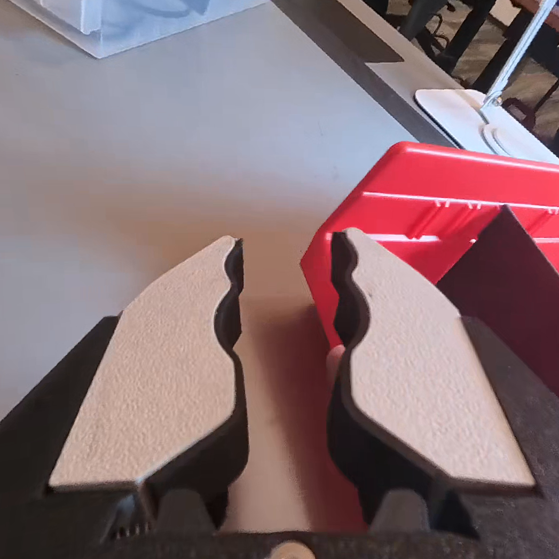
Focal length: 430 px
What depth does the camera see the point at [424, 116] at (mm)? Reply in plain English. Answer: The picture puts the point at [424, 116] at a depth of 452 mm.
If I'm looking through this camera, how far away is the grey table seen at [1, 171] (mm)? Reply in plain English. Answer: The distance from the camera to the grey table seen at [1, 171] is 225 mm.
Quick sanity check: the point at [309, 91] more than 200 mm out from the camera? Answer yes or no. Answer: yes
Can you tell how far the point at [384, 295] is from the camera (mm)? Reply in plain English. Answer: The distance from the camera to the point at [384, 295] is 99 mm.
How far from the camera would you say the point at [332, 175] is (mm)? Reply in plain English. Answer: Along the camera's viewing axis, the point at [332, 175] is 328 mm out.
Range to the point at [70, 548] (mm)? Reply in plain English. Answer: From the look of it, the point at [70, 548] is 57 mm from the camera.
